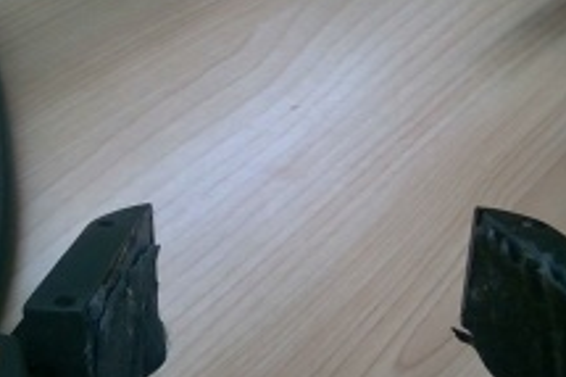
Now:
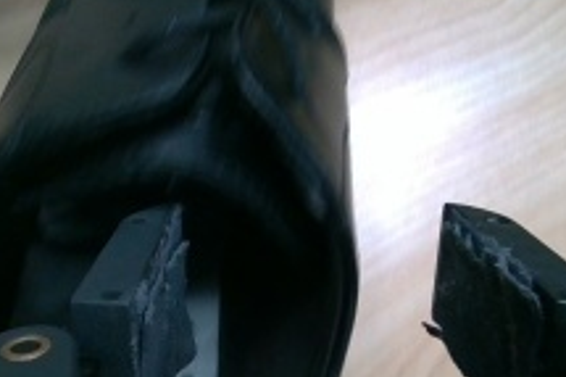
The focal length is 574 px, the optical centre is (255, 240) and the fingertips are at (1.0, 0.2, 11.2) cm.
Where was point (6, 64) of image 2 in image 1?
out of view
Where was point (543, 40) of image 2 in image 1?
[304, 74]
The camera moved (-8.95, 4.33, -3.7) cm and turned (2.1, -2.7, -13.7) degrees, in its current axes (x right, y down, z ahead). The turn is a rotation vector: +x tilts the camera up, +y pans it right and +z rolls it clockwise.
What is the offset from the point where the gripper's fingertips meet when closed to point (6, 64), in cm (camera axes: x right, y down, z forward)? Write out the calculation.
In image 1: out of view, so can't triangulate
Depth ≈ 20.4 cm
Right of the camera = (x - centre x) × depth / focal length = (6 - 255) × 20.4 / 574 = -8.8 cm
Down from the camera = (y - centre y) × depth / focal length = (64 - 240) × 20.4 / 574 = -6.3 cm
From the fingertips = (right, down, depth) - fingertips = (-8.8, -6.3, 20.4) - (1.0, 0.2, 11.2) = (-9.8, -6.5, 9.2) cm
Would the fingertips close on that exact spot? no
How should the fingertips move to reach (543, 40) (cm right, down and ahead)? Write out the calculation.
In image 1: (304, 74)
Lens distortion: small
Corrected for the turn = (304, 74) rotated by (-2.1, 2.7, 13.7) degrees = (366, 115)
Disparity in x = 366 - 543 = -177 px
Pixels from centre = 366 - 255 = 111 px
Depth = (focal length × move right - pixels from centre × move ahead) / disparity = (574 × (-8.95) - 111 × (-3.7)) / (-177) = (-5137.3 - (-410.7)) / (-177) = -4726.6 / (-177) = 26.7 cm
Right of the camera = (x - centre x) × depth / focal length = (543 - 255) × 26.7 / 574 = 13.4 cm
Down from the camera = (y - centre y) × depth / focal length = (40 - 240) × 26.7 / 574 = -9.3 cm
From the fingertips = (right, down, depth) - fingertips = (13.4, -9.3, 26.7) - (1.0, 0.2, 11.2) = (12.4, -9.5, 15.5) cm
Would the fingertips close on that exact spot? no
